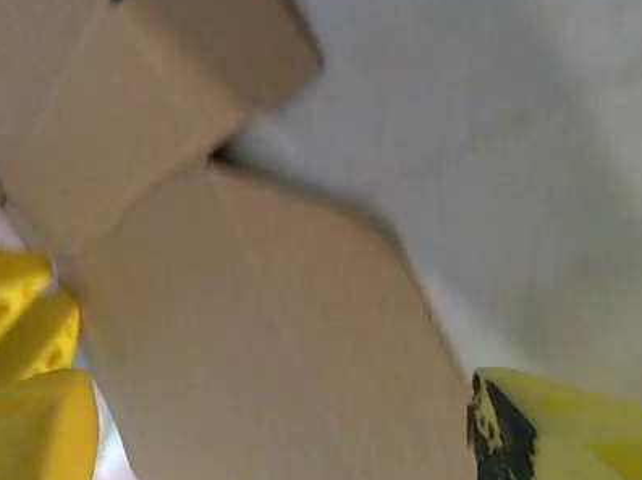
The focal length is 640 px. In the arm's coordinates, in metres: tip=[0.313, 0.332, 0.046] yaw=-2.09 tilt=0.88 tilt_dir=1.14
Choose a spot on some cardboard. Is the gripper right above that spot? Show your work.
Cardboard: pixel (272, 362)
Spot straight below the gripper: (424, 301)
Offset right in the picture ≈ -0.044 m
Offset up in the picture ≈ -0.052 m
Picture right, in the arm's axes = (cos(yaw), sin(yaw)) = (cos(-2.09), sin(-2.09)) = (-0.496, -0.868)
Picture up, in the arm's axes = (-sin(yaw), cos(yaw)) = (0.868, -0.496)
Move = offset right × picture right + offset up × picture up = -0.044 × (-0.496, -0.868) + (-0.052) × (0.868, -0.496) = (-0.023, 0.064) m
New position = tip + move = (0.313, 0.332) + (-0.023, 0.064) = (0.290, 0.396) m
Length of the move = √((-0.023)² + 0.064²) = 0.068 m
Lined up (within 0.02 m)? 0.068 ≥ 0.02, so no
